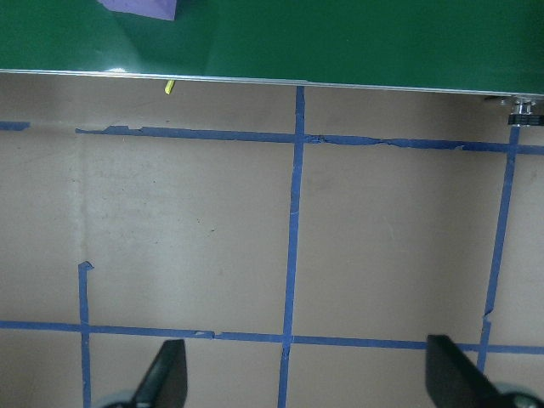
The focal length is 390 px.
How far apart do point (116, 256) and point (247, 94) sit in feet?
0.80

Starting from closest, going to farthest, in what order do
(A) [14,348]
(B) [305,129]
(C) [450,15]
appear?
(C) [450,15] < (B) [305,129] < (A) [14,348]

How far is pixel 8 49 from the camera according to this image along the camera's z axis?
361 mm

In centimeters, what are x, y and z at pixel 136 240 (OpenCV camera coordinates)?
(-16.4, 4.4, 46.5)

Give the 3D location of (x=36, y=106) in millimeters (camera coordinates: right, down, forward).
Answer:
(-268, -109, 441)

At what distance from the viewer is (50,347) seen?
0.49m

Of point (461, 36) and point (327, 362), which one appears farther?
point (327, 362)

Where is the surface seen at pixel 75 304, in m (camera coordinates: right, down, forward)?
(-0.244, 0.123, 0.478)

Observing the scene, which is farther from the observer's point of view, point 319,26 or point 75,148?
point 75,148

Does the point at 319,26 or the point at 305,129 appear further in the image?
the point at 305,129

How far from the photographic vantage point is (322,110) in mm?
439

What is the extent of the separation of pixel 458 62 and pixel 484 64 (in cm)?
2.5

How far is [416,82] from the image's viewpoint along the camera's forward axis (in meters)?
0.36

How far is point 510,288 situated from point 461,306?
0.200 feet

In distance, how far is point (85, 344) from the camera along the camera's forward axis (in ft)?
1.60

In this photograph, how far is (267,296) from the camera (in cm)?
47.4

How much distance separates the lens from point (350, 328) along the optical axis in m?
0.48

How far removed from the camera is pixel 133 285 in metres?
0.47

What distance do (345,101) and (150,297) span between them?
32.5 cm

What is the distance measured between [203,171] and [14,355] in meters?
0.34

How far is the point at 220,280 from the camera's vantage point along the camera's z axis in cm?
47.2

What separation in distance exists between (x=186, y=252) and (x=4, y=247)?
21.8 centimetres

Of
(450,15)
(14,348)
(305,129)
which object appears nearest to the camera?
(450,15)
